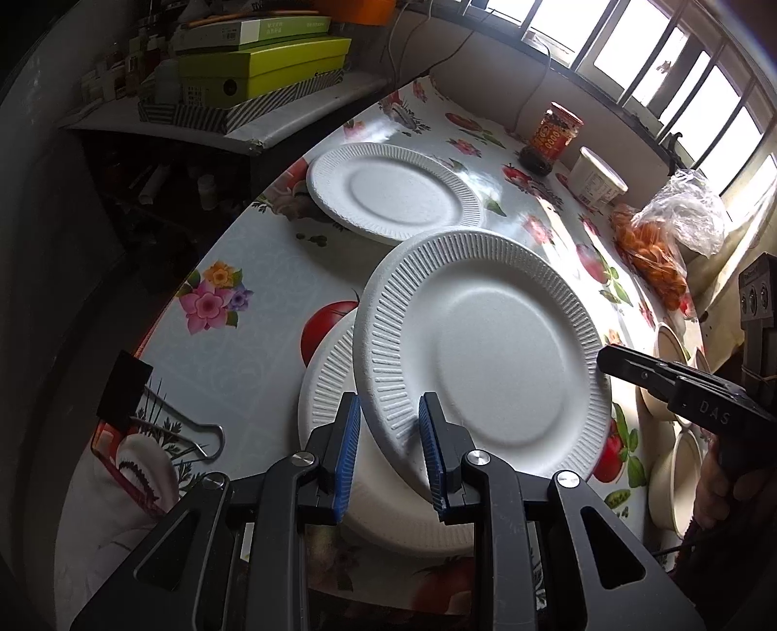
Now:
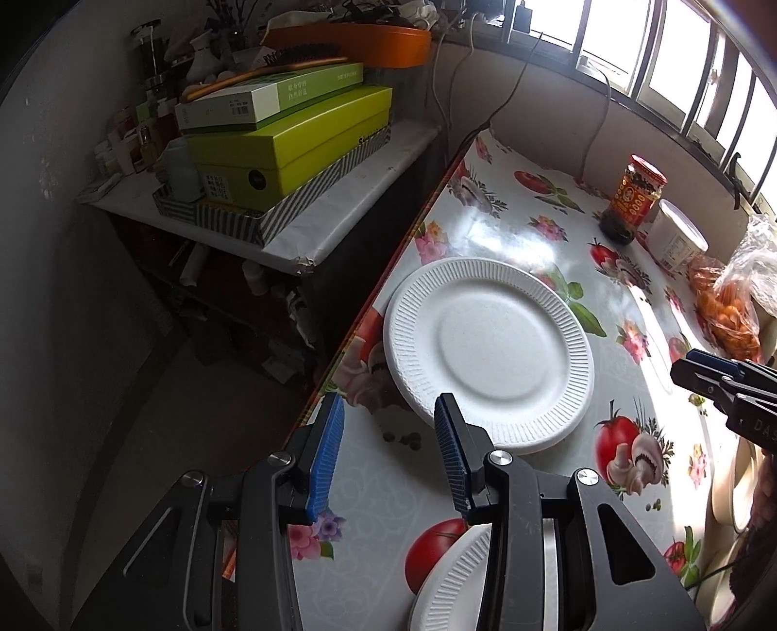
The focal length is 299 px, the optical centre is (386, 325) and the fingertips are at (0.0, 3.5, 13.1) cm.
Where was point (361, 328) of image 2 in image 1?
[290, 168]
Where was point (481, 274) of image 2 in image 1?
[393, 155]
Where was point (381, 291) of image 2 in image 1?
[310, 150]
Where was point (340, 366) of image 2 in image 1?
[271, 186]
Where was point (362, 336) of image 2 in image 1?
[291, 172]
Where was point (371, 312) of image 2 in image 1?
[300, 160]
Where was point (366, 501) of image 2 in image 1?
[274, 278]
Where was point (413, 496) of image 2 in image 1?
[315, 276]
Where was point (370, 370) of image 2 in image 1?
[294, 194]
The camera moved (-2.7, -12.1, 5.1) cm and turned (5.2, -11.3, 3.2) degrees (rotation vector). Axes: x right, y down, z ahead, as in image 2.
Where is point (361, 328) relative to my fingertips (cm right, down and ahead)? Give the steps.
Match in image 1: (290, 168)
Lens distortion: too large to triangulate
Depth by eye ≈ 21.2 cm
Right of the camera = (x − centre x) × depth ÷ focal length = (361 − 386) × 21.2 ÷ 299 = -1.8 cm
Down from the camera = (y − centre y) × depth ÷ focal length = (328 − 325) × 21.2 ÷ 299 = 0.2 cm
Offset = (right, down, depth) − fingertips = (-1.8, 0.2, 21.2) − (0.0, 3.5, 13.1) = (-1.8, -3.3, 8.1) cm
Between the fingers? no
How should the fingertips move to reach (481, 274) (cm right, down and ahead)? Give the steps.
Match in image 1: (393, 155)
Lens distortion: too large to triangulate
Depth by eye ≈ 25.9 cm
Right of the camera ≈ 8.6 cm
Down from the camera ≈ -4.6 cm
Offset = (right, down, depth) − fingertips = (8.6, -4.6, 25.9) − (0.0, 3.5, 13.1) = (8.6, -8.1, 12.8) cm
Between the fingers? no
